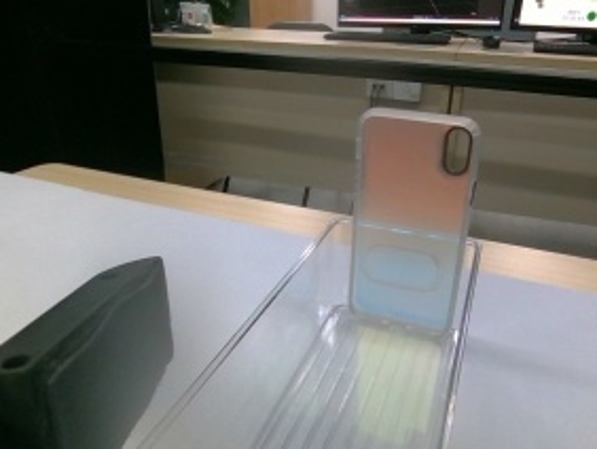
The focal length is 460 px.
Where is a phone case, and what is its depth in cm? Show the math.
Pixel: (413, 234)
Opposite edges: (354, 211), (467, 225)
Size in pixels = sqrt((467 - 354)**2 + (225 - 211)**2) = 114 px
Real size ~ 7.3 cm
Depth = focal length * real size / size in pixels = 460 * 7.3 / 114 = 29.5 cm
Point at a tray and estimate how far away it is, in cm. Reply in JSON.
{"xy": [375, 403], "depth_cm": 26.7}
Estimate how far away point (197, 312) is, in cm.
34.0
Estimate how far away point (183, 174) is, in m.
1.791
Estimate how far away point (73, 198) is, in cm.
51.3
